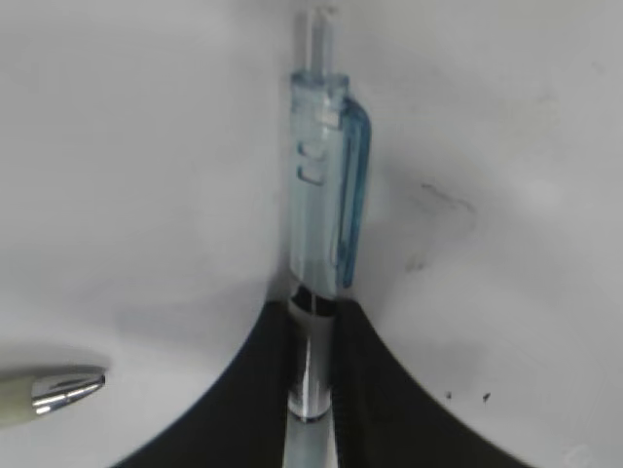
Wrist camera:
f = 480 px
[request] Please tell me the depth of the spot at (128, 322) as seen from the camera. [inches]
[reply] Approx. 4.7 inches.
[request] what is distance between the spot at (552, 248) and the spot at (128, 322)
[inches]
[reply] Approx. 4.1 inches.
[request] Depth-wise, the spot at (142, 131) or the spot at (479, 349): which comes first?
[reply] The spot at (142, 131).
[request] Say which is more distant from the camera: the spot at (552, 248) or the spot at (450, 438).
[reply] The spot at (552, 248).
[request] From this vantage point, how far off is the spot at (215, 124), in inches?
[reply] Approx. 3.8 inches.
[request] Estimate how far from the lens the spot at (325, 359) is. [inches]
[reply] Approx. 4.5 inches.
